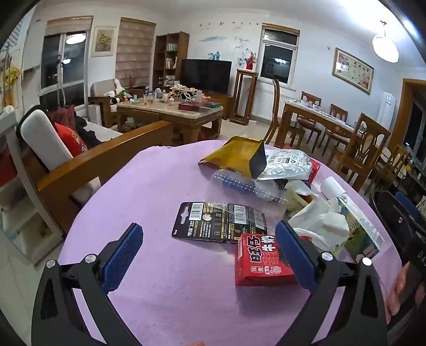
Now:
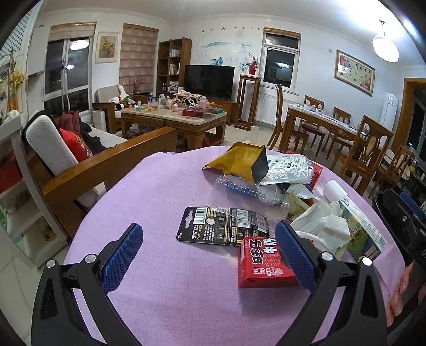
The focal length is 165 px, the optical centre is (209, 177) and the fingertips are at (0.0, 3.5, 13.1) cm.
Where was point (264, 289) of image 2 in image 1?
[262, 288]
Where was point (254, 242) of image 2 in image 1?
[252, 239]
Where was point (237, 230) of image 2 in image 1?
[234, 227]
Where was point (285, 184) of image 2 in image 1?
[283, 180]
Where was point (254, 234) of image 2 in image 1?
[252, 231]
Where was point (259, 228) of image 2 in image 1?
[256, 224]
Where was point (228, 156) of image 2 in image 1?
[225, 151]
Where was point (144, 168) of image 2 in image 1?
[139, 162]
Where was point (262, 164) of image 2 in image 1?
[259, 159]
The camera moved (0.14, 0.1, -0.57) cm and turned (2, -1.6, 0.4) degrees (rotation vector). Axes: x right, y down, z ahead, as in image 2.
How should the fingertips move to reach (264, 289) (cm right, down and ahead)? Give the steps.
In image 1: (262, 288)
Lens distortion: too large to triangulate
Depth by eye ≈ 14.1 cm
Right of the camera ≈ 6.0 cm
Down from the camera ≈ 12.2 cm
From the fingertips = (right, down, depth) − fingertips = (6.0, 12.2, 14.1) − (0.0, 3.5, 13.1) = (6.0, 8.7, 1.0) cm
Would closing now pinch that exact spot? no
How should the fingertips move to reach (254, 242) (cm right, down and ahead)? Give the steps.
In image 1: (252, 239)
Lens distortion: small
With the camera's turn undone = (252, 239) rotated by (-2, 1.6, -0.4) degrees = (258, 246)
Parallax in x = 258 − 254 = 4 px, too small to triangulate
Depth by eye ≈ 16.4 cm
Right of the camera ≈ 4.9 cm
Down from the camera ≈ 7.0 cm
From the fingertips = (right, down, depth) − fingertips = (4.9, 7.0, 16.4) − (0.0, 3.5, 13.1) = (4.9, 3.5, 3.3) cm
Would closing now pinch that exact spot? no
